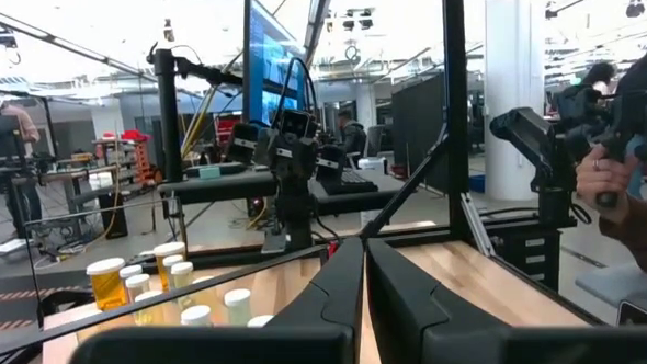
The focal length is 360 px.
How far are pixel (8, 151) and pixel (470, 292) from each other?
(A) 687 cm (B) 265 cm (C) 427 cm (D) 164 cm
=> (C) 427 cm
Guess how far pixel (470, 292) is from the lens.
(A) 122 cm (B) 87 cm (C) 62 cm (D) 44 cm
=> (D) 44 cm
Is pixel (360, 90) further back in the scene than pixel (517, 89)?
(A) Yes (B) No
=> (A) Yes
